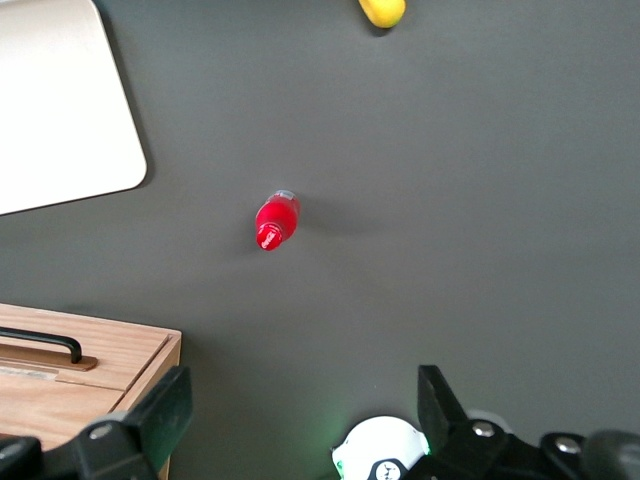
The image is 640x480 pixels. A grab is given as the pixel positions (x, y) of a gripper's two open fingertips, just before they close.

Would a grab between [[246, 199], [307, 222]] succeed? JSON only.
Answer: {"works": false, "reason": "slips"}

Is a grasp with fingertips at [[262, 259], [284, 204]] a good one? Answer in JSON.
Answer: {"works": true}

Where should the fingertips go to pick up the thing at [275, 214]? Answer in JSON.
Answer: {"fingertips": [[240, 220], [303, 238]]}

